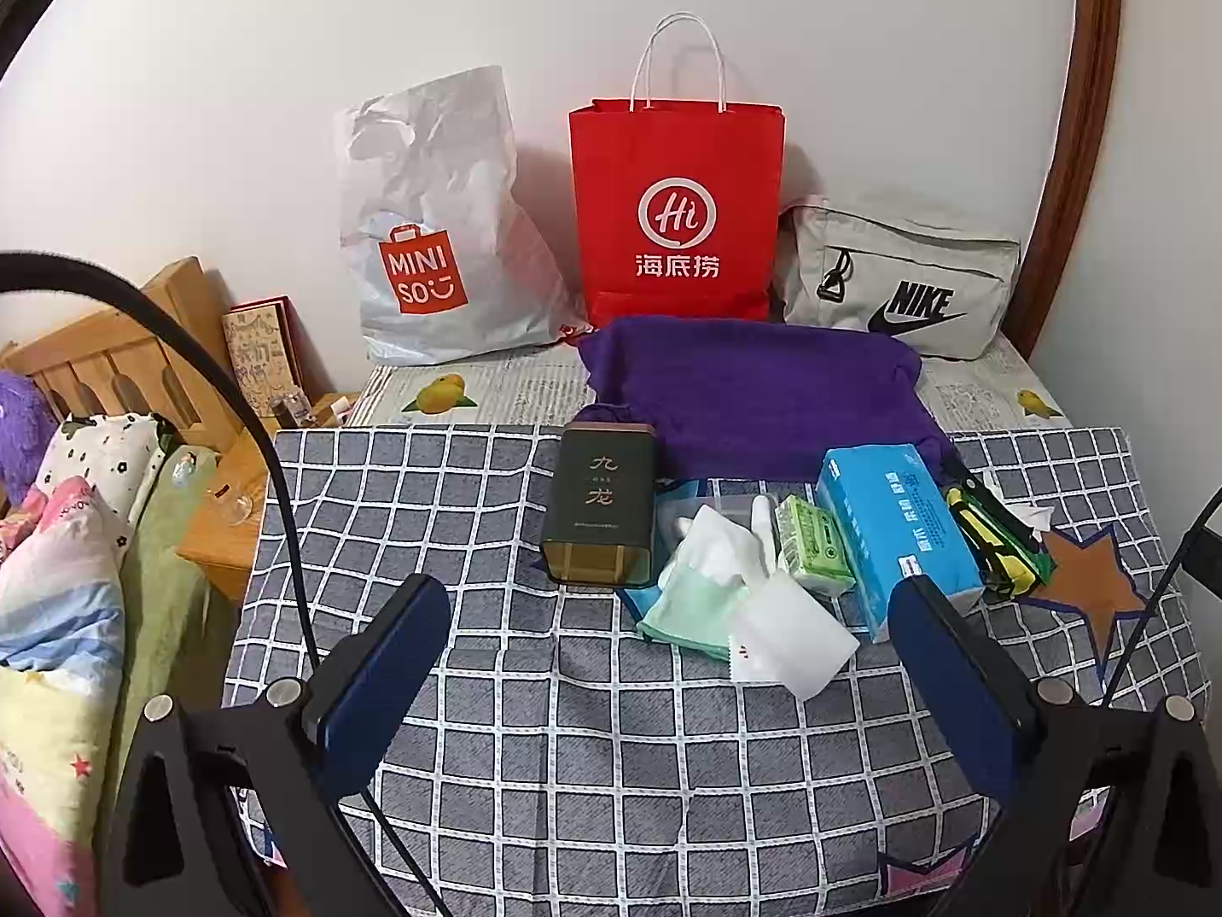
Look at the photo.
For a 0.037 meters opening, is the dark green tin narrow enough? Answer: Nope.
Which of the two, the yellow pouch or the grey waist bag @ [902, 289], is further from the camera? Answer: Given the yellow pouch and the grey waist bag @ [902, 289], the farther one from the lens is the grey waist bag.
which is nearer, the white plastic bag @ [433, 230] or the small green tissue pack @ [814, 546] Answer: Between the small green tissue pack @ [814, 546] and the white plastic bag @ [433, 230], the nearer to the camera turns out to be the small green tissue pack.
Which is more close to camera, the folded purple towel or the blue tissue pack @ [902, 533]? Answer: In the depth comparison of the folded purple towel and the blue tissue pack @ [902, 533], the closer one is the blue tissue pack.
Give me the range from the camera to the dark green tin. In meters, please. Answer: From where the picture was taken, the dark green tin is about 0.368 meters away.
